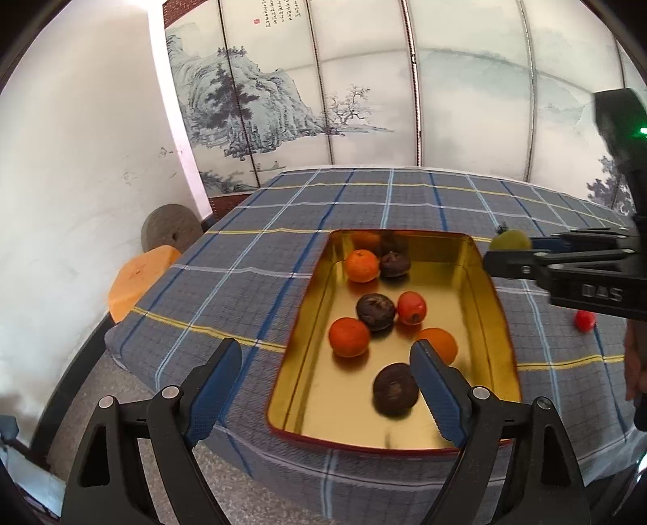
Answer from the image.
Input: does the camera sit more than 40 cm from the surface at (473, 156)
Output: yes
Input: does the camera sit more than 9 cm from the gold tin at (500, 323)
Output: yes
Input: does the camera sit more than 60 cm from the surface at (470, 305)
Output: no
